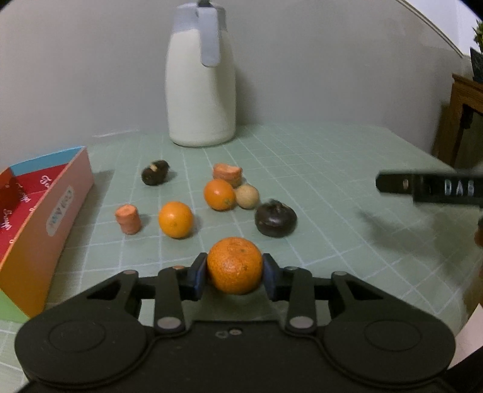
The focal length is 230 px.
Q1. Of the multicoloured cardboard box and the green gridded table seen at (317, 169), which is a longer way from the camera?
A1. green gridded table

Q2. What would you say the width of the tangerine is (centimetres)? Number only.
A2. 3.2

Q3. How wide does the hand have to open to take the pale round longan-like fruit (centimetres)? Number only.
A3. 2.4

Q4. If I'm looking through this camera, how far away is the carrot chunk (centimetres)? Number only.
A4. 19.2

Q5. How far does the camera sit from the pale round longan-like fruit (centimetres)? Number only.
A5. 22.4

